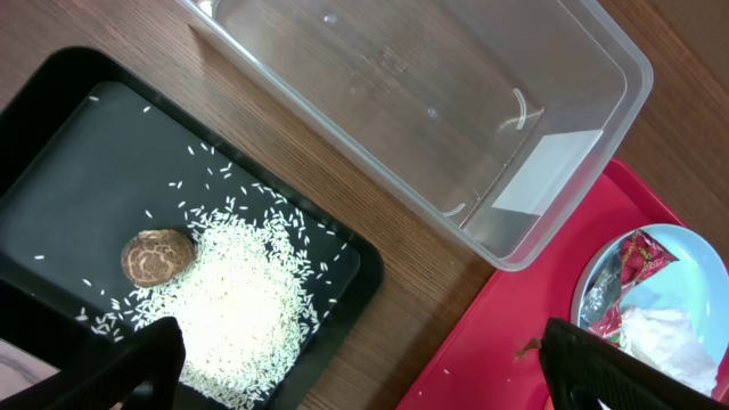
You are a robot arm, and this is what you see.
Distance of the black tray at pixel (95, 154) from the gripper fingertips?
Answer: The black tray at pixel (95, 154) is 28.0 cm away.
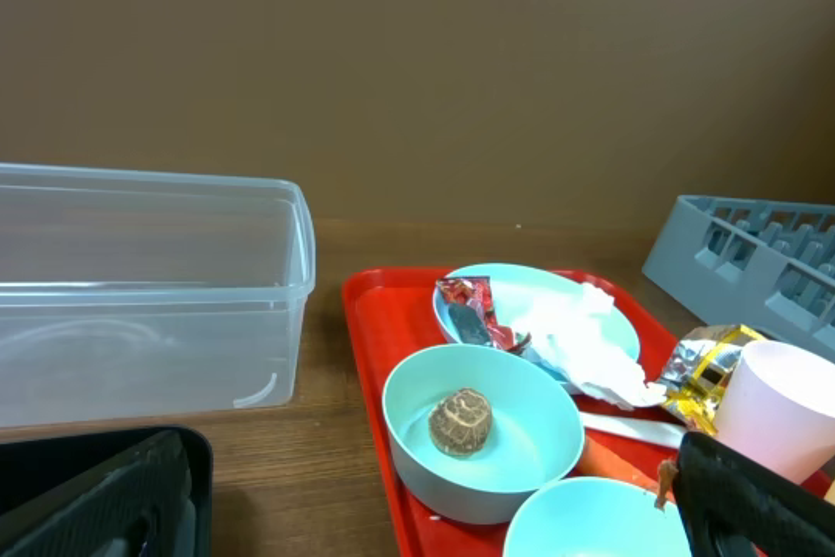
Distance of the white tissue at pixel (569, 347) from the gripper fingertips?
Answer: The white tissue at pixel (569, 347) is 28.0 cm away.
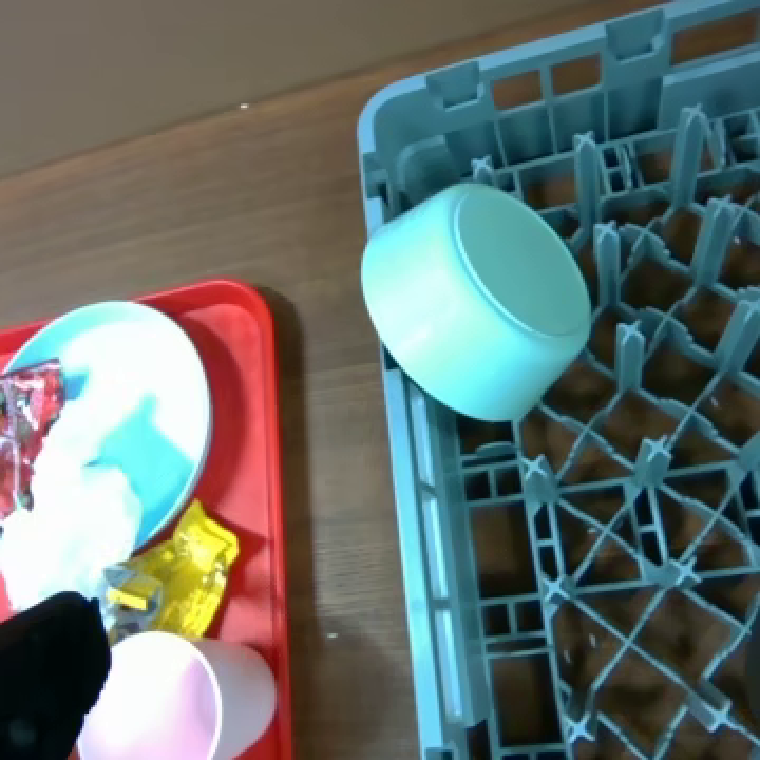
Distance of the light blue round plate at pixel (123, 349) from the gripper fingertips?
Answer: The light blue round plate at pixel (123, 349) is 44.2 cm away.
